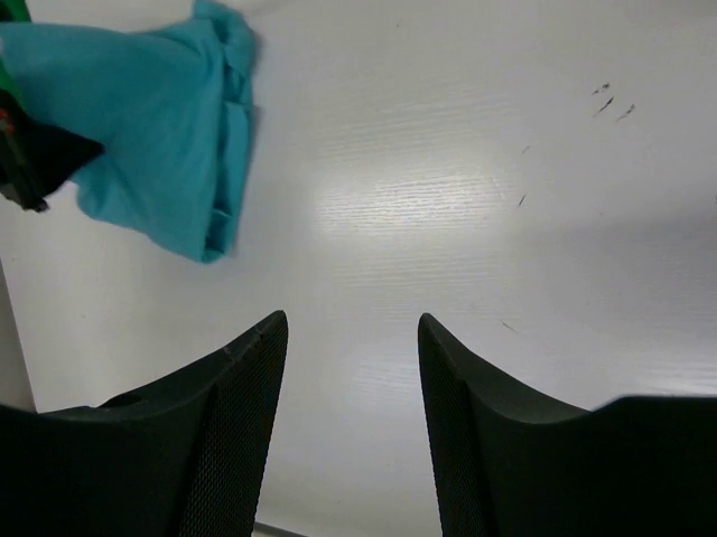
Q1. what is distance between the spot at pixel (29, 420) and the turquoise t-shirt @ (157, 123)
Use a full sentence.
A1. The estimated distance from the turquoise t-shirt @ (157, 123) to the spot at pixel (29, 420) is 43.3 centimeters.

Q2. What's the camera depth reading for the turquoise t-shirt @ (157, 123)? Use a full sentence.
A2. From the lens, the turquoise t-shirt @ (157, 123) is about 41.2 centimeters away.

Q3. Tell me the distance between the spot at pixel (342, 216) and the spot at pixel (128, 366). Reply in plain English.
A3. Straight-line distance, the spot at pixel (342, 216) to the spot at pixel (128, 366): 37.8 centimeters.

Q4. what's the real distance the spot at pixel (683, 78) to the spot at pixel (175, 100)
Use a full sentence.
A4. The distance from the spot at pixel (683, 78) to the spot at pixel (175, 100) is 39.5 centimeters.

